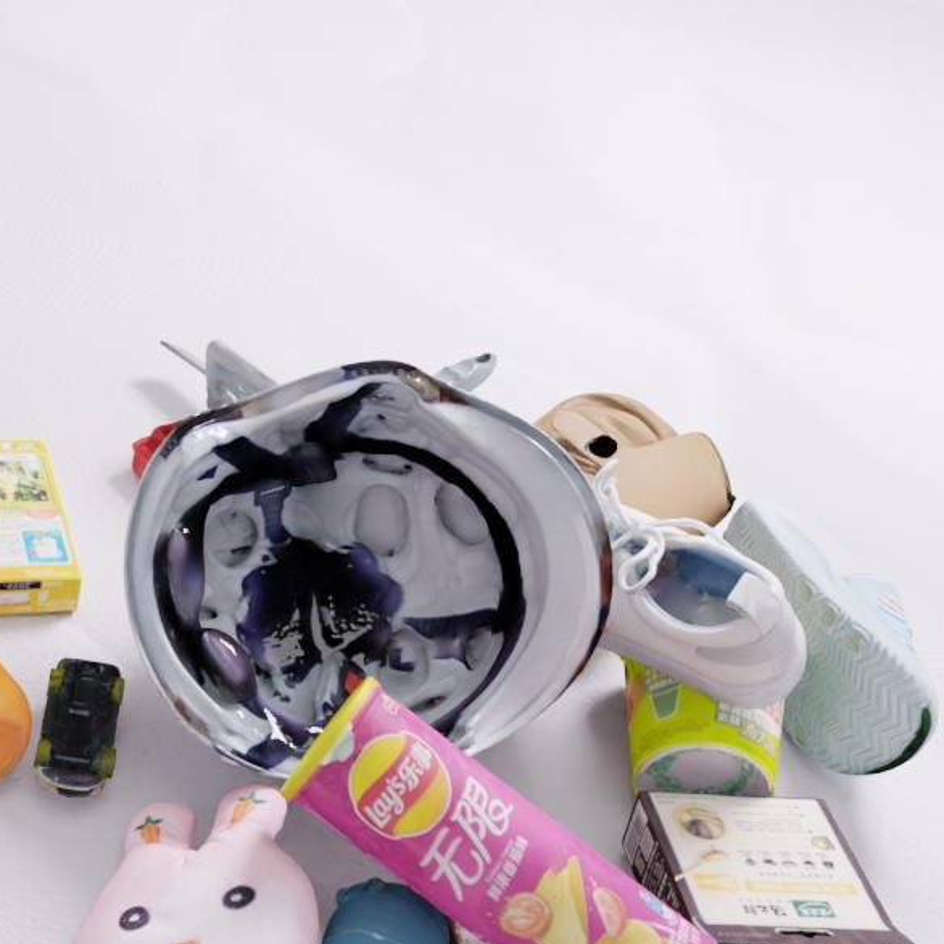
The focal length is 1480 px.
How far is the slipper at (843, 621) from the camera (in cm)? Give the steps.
Opposite edges: (777, 509), (861, 776)
Actual size across the view ≈ 18.5 cm
Apparent size = √((861 − 777)² + (776 − 509)²) = 280 px
Depth = focal length × actual size / apparent size = 1480 × 18.5 / 280 = 97.8 cm
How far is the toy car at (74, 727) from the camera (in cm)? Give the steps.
Opposite edges: (91, 661), (69, 797)
Actual size across the view ≈ 7.4 cm
Apparent size = √((91 − 69)² + (797 − 661)²) = 138 px
Depth = focal length × actual size / apparent size = 1480 × 7.4 / 138 = 79.4 cm
